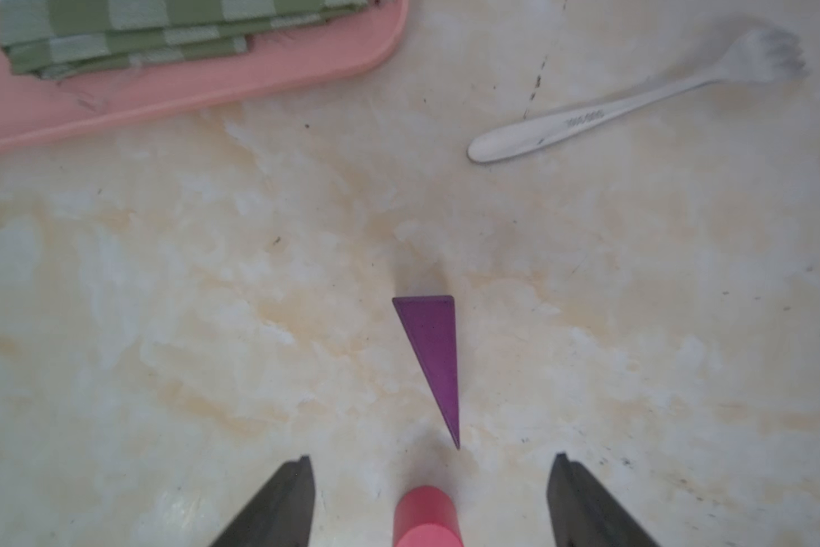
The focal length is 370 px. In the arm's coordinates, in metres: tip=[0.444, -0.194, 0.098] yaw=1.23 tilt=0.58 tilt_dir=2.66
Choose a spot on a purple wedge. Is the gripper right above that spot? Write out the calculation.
Purple wedge: at (430, 357)
Spot straight below the gripper: (404, 393)
Error right in the image ≈ 0.009 m
Error up in the image ≈ 0.019 m
Image right, in the arm's axes = (cos(yaw), sin(yaw)) = (cos(1.23), sin(1.23)) = (0.334, 0.942)
Image up, in the arm's axes = (-sin(yaw), cos(yaw)) = (-0.942, 0.334)
Move = error right × image right + error up × image up = 0.009 × (0.334, 0.942) + 0.019 × (-0.942, 0.334) = (-0.015, 0.015) m
Goal = tip + move = (0.444, -0.194) + (-0.015, 0.015) = (0.429, -0.179) m
Length of the move = √((-0.015)² + 0.015²) = 0.021 m
Lined up (within 0.02 m)? 0.021 ≥ 0.02, so no
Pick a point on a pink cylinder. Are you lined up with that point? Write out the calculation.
Pink cylinder: at (428, 532)
Spot straight below the gripper: (404, 393)
Error right in the image ≈ 0.007 m
Error up in the image ≈ -0.043 m
Image right, in the arm's axes = (cos(yaw), sin(yaw)) = (cos(1.23), sin(1.23)) = (0.334, 0.942)
Image up, in the arm's axes = (-sin(yaw), cos(yaw)) = (-0.942, 0.334)
Move = error right × image right + error up × image up = 0.007 × (0.334, 0.942) + (-0.043) × (-0.942, 0.334) = (0.043, -0.008) m
Goal = tip + move = (0.444, -0.194) + (0.043, -0.008) = (0.487, -0.202) m
Length of the move = √(0.043² + (-0.008)²) = 0.044 m
Lined up (within 0.02 m)? 0.044 ≥ 0.02, so no
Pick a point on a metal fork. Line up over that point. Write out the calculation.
Metal fork: at (625, 103)
Spot straight below the gripper: (404, 393)
Error right in the image ≈ 0.112 m
Error up in the image ≈ 0.134 m
Image right, in the arm's axes = (cos(yaw), sin(yaw)) = (cos(1.23), sin(1.23)) = (0.334, 0.942)
Image up, in the arm's axes = (-sin(yaw), cos(yaw)) = (-0.942, 0.334)
Move = error right × image right + error up × image up = 0.112 × (0.334, 0.942) + 0.134 × (-0.942, 0.334) = (-0.089, 0.150) m
Goal = tip + move = (0.444, -0.194) + (-0.089, 0.150) = (0.355, -0.044) m
Length of the move = √((-0.089)² + 0.150²) = 0.174 m
Already lined up (within 0.02 m)? 0.174 ≥ 0.02, so no
